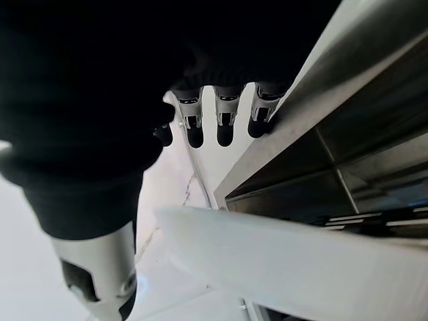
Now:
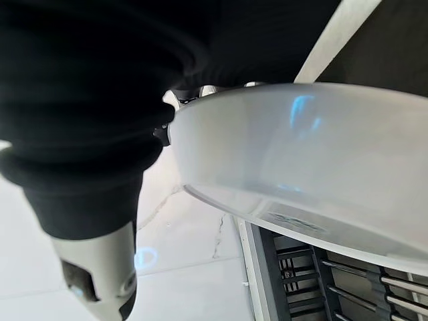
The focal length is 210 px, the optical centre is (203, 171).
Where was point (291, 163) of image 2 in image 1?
[270, 272]
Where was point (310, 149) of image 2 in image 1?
[284, 260]
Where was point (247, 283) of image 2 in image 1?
[245, 307]
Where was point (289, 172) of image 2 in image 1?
[269, 279]
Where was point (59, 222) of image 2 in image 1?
on the gripper
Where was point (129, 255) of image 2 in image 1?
on the gripper
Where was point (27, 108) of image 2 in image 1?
on the gripper
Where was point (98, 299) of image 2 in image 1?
on the gripper
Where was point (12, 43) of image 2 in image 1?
on the gripper
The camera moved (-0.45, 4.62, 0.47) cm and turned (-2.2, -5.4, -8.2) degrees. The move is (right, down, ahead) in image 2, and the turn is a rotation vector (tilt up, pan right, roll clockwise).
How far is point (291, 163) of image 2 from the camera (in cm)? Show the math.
Same point in image 1: (270, 272)
Lens distortion: small
Corrected for the turn = (270, 272) rotated by (2.2, 5.4, 8.2) degrees = (276, 275)
Disparity in y = 275 - 163 = 112 px
Pixels from centre = 275 - 171 = 104 px
Depth = (focal length · move down - pixels from centre · move ahead) / disparity = (210 · 4.62 - 104 · 0.47) / 112 = (970.2 - 48.88) / 112 = 921.32 / 112 = 8.2 cm
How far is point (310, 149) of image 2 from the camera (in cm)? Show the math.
Same point in image 1: (284, 260)
Lens distortion: small
Corrected for the turn = (284, 260) rotated by (2.2, 5.4, 8.2) degrees = (292, 266)
Disparity in y = 266 - 149 = 117 px
Pixels from centre = 266 - 171 = 95 px
Depth = (focal length · move down - pixels from centre · move ahead) / disparity = (210 · 4.62 - 95 · 0.47) / 117 = (970.2 - 44.65) / 117 = 925.55 / 117 = 7.9 cm
